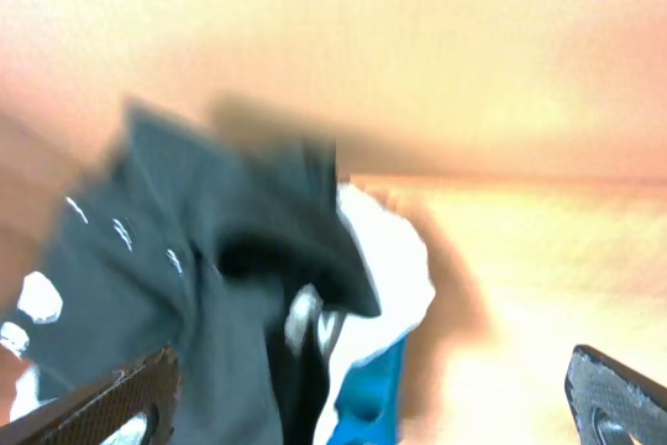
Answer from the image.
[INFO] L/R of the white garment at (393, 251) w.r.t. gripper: Right.
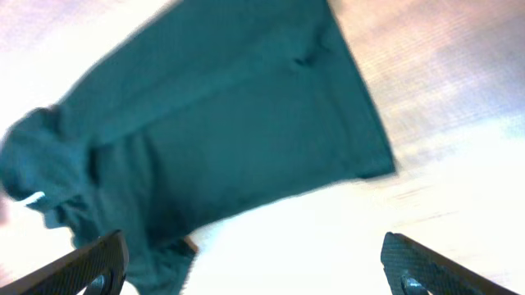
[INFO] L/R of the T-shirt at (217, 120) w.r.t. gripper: Left.
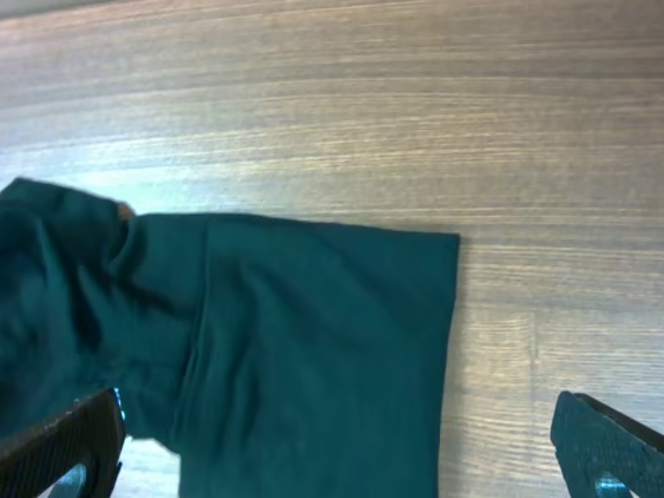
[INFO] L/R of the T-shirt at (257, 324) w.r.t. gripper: Left.
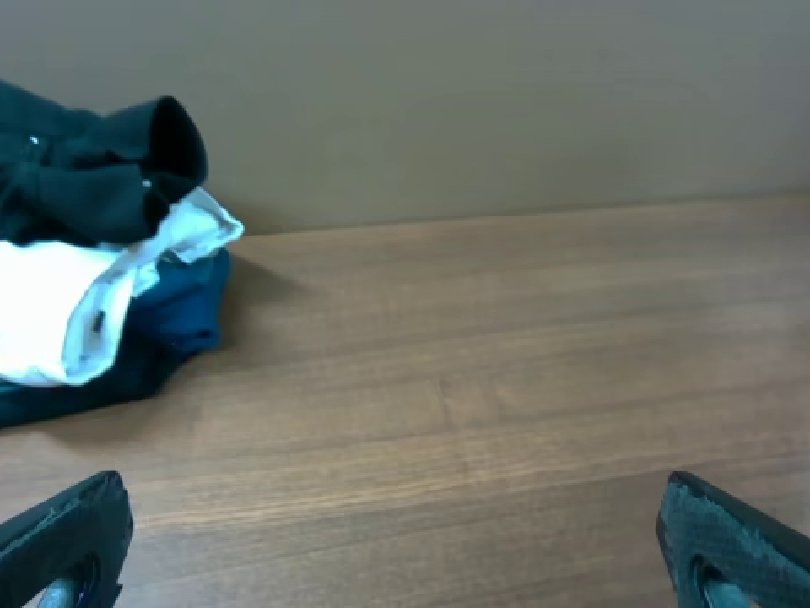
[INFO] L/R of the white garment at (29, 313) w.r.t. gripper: Left.
